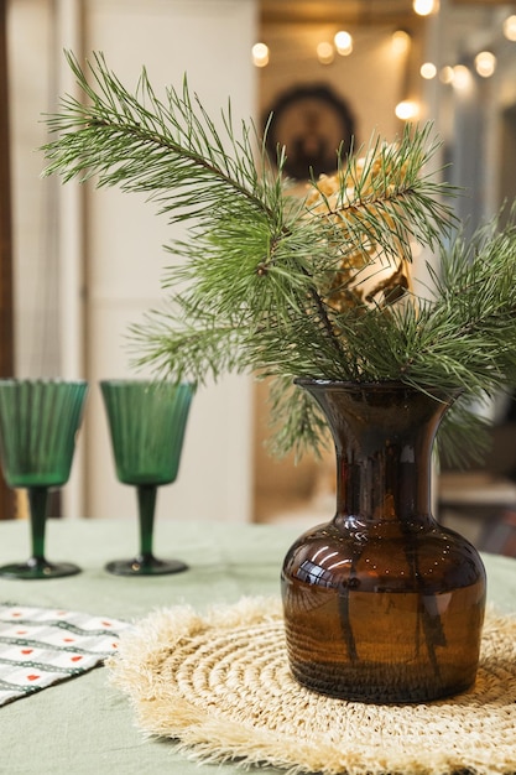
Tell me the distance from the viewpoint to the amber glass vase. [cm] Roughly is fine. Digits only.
107
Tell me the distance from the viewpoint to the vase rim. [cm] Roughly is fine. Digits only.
107
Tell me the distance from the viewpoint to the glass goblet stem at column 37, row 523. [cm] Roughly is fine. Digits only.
151
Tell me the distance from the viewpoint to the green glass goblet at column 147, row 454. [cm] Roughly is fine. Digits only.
152
